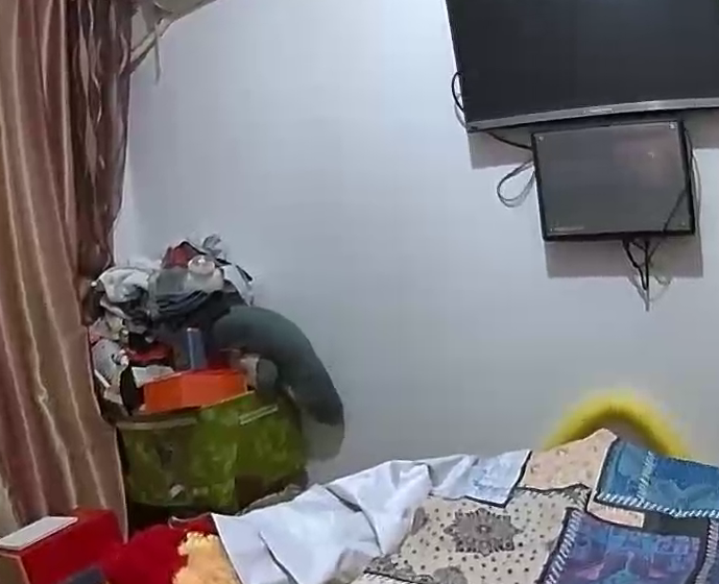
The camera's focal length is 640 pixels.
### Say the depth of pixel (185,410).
Relative to the camera, pixel (185,410) sits at a depth of 5.8 feet.

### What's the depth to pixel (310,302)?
Pixel (310,302) appears at a camera distance of 6.9 feet.

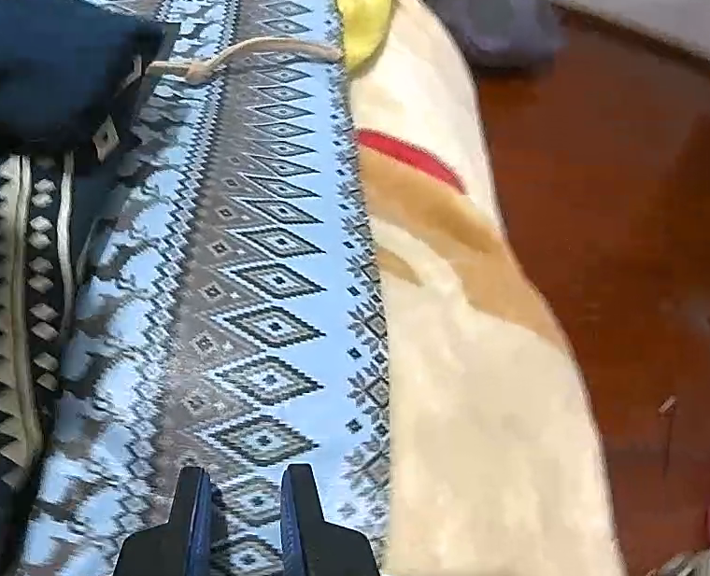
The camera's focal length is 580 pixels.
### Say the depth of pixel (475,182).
Relative to the camera, pixel (475,182) sits at a depth of 1.1 feet.

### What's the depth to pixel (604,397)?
Pixel (604,397) appears at a camera distance of 2.8 feet.

